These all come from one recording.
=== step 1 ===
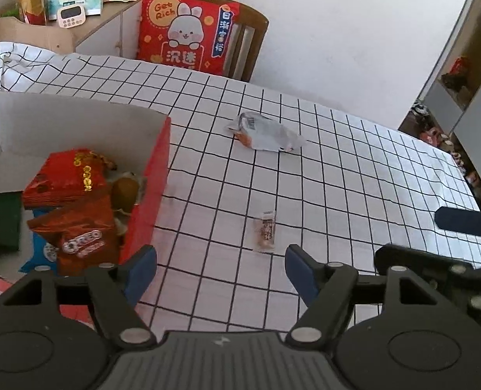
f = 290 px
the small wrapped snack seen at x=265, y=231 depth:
0.359 metres
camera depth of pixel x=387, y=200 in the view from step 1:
0.463 metres
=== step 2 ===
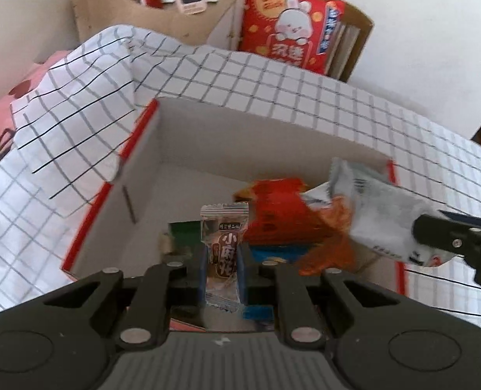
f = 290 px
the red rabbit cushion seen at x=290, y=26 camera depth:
0.884 metres
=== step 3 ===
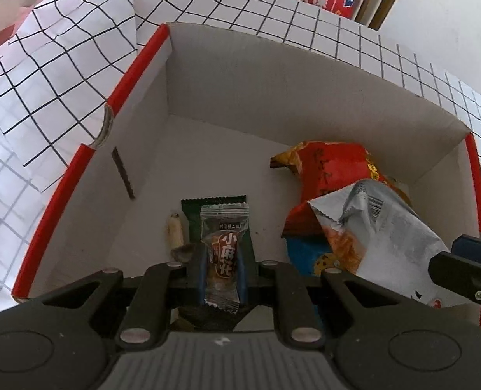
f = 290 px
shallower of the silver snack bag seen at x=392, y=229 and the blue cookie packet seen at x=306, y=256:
the silver snack bag
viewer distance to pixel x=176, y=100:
0.259 metres
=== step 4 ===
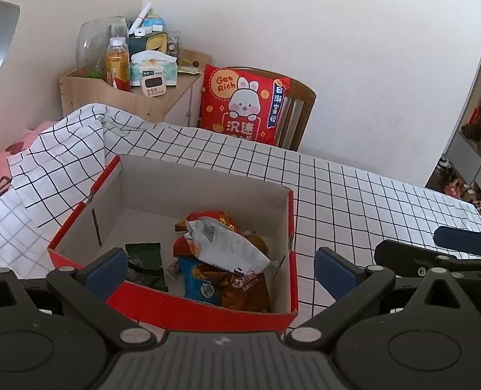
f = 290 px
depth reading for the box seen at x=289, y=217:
0.399 metres
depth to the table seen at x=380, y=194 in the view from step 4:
0.667 metres
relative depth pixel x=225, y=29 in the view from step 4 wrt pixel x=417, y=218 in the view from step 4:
0.495 metres
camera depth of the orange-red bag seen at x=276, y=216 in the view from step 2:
0.294 metres
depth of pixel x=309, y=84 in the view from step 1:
1.220 metres
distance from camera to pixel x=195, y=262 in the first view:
0.322 metres
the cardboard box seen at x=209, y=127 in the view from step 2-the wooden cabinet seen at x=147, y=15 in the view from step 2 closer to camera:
the cardboard box
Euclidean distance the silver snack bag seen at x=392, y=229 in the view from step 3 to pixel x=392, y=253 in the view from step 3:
0.015 metres
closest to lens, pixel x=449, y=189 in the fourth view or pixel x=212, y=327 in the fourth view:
pixel x=212, y=327 in the fourth view
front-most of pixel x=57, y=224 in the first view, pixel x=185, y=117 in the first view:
pixel x=57, y=224 in the first view
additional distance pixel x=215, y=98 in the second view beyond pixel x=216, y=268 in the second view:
0.338 metres
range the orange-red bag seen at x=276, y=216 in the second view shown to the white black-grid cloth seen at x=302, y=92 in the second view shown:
0.321 metres
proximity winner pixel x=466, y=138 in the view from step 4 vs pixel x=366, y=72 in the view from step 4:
pixel x=366, y=72 in the view from step 4
